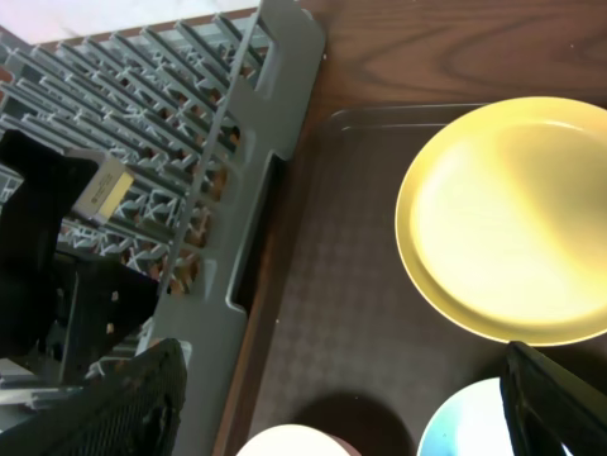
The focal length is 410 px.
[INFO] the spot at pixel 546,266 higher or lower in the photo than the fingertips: higher
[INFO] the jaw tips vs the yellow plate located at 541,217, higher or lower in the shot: lower
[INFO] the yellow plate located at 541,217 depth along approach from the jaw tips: 0.20 m
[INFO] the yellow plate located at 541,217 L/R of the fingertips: right
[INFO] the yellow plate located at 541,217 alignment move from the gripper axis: right: 0.15 m; down: 0.05 m
